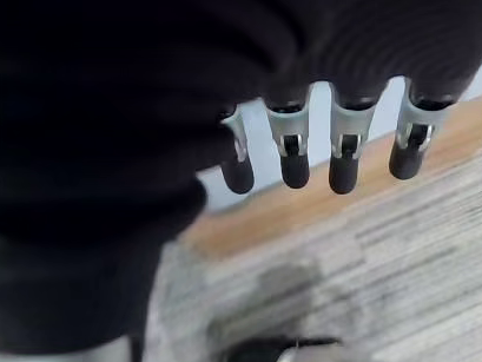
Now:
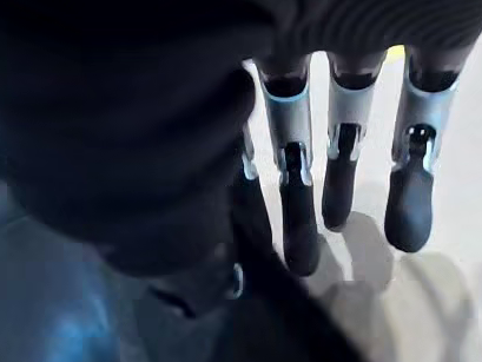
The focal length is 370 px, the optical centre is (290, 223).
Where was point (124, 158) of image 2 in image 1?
on the gripper
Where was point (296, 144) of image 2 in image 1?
moved
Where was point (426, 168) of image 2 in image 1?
moved
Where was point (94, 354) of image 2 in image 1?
out of view
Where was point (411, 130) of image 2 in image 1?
on the gripper
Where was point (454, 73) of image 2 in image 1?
on the gripper
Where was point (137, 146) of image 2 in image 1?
on the gripper
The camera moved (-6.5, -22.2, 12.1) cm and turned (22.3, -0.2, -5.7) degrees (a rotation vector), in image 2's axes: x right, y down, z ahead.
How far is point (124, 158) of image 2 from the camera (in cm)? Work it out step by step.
Match in image 1: it moves with the camera, so can't triangulate
Estimated depth: about 6.3 cm
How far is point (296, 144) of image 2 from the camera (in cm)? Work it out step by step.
Match in image 1: it moved, so can't triangulate
Estimated depth: about 11.4 cm
